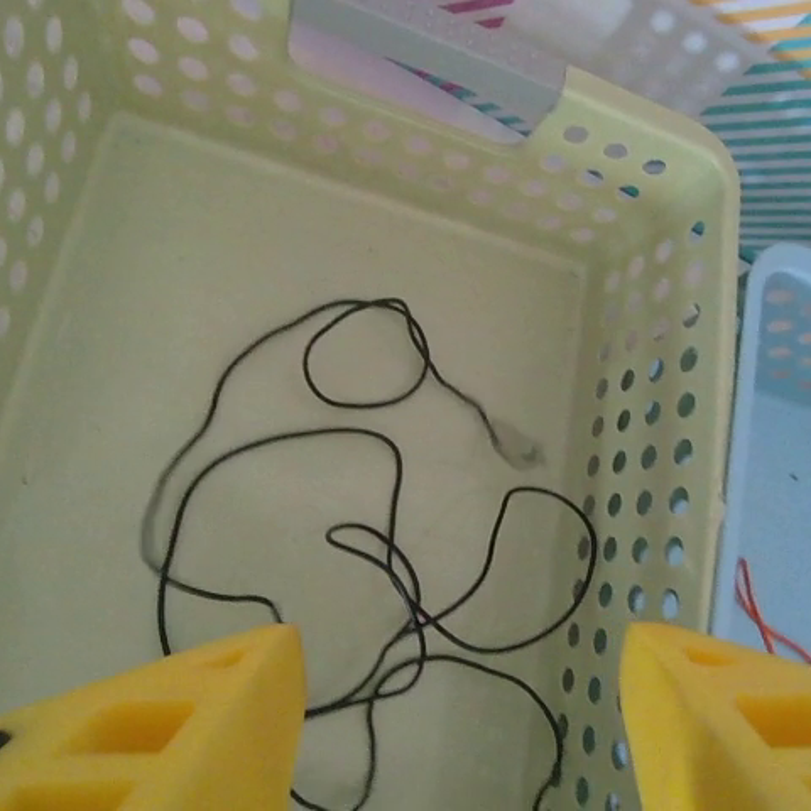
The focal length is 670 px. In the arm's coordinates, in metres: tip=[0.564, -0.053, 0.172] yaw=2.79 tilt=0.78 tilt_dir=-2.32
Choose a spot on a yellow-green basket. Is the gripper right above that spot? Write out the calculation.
Yellow-green basket: at (669, 337)
Spot straight below the gripper: (309, 612)
Error right in the picture ≈ 0.103 m
Error up in the picture ≈ 0.087 m
Picture right, in the arm's axes = (cos(yaw), sin(yaw)) = (cos(2.79), sin(2.79)) = (-0.939, 0.344)
Picture up, in the arm's axes = (-sin(yaw), cos(yaw)) = (-0.344, -0.939)
Move = error right × picture right + error up × picture up = 0.103 × (-0.939, 0.344) + 0.087 × (-0.344, -0.939) = (-0.127, -0.046) m
New position = tip + move = (0.564, -0.053) + (-0.127, -0.046) = (0.437, -0.099) m
Distance to move = √((-0.127)² + (-0.046)²) = 0.135 m
Lined up (within 0.02 m)? 0.135 ≥ 0.02, so no
